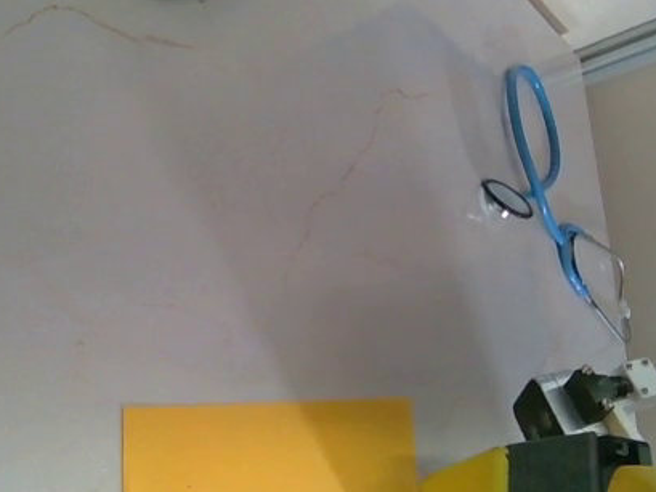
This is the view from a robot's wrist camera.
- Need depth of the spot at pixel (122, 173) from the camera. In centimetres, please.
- ~24.4 centimetres
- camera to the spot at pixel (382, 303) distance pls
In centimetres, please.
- ~36.9 centimetres
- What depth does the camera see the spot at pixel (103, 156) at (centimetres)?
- ~23.9 centimetres
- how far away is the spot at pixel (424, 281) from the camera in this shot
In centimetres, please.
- ~41.3 centimetres
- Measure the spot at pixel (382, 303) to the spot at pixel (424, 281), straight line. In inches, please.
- ~2.1 inches
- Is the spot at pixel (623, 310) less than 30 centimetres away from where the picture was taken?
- no
